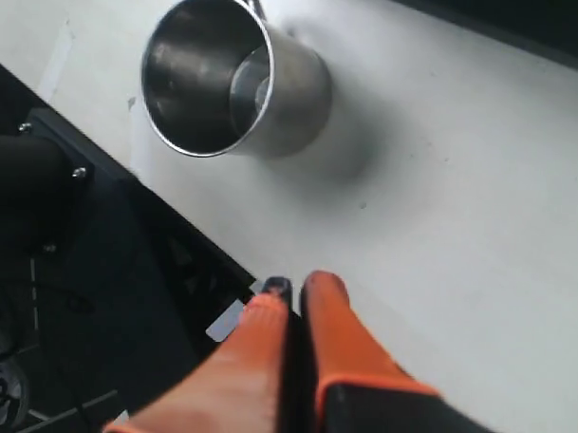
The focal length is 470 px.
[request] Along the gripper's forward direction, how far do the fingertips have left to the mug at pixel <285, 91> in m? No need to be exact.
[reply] 0.14 m.
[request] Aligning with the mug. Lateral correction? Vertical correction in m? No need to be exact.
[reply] Left by 0.01 m, up by 0.03 m.
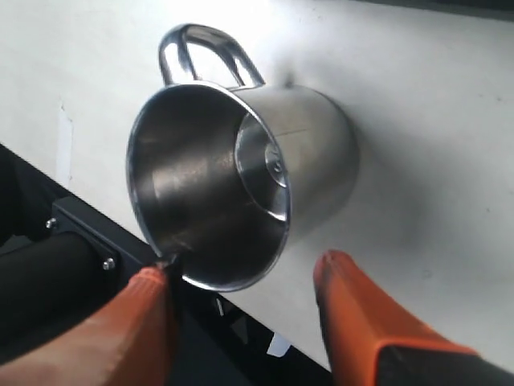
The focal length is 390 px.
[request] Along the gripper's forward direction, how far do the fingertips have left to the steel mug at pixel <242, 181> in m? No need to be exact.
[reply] 0.13 m.
